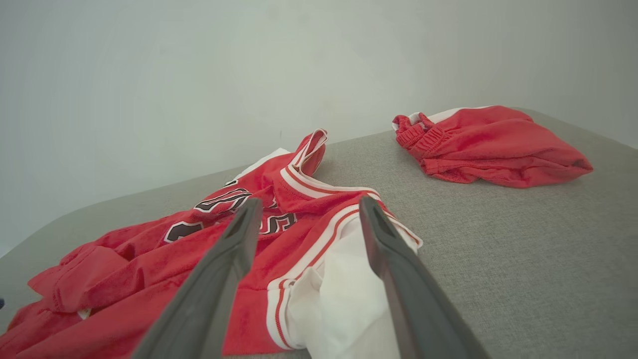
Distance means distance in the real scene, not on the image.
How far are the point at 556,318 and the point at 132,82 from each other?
0.78 metres

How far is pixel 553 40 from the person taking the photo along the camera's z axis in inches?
19.03

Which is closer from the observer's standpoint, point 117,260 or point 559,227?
point 559,227

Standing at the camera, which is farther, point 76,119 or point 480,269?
point 76,119

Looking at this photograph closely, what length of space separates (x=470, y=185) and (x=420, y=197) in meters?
0.05

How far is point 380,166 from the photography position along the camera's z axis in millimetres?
325

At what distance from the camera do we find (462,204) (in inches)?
9.22

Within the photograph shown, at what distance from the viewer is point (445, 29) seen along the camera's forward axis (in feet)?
1.59

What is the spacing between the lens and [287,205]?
0.813 feet

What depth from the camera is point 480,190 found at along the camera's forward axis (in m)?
0.24

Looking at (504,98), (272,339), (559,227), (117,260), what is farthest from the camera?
(504,98)

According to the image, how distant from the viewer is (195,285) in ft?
0.22

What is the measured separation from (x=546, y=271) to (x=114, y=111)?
0.82 metres

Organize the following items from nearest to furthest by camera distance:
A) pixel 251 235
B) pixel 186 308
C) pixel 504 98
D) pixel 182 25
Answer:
pixel 186 308 < pixel 251 235 < pixel 182 25 < pixel 504 98

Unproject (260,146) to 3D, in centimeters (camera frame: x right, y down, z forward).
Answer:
(-14.9, -12.7, 62.0)

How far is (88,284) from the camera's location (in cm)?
21.2

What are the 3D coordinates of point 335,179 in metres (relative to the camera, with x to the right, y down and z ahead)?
(0.022, -0.024, 0.326)

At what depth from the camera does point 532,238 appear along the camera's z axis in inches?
7.46

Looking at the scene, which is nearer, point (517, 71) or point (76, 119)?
point (517, 71)

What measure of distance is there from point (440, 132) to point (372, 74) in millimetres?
332

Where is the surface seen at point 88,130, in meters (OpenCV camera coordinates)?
(-0.595, -0.169, 0.605)

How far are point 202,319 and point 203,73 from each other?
610mm

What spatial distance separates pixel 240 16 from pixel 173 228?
46.3 cm
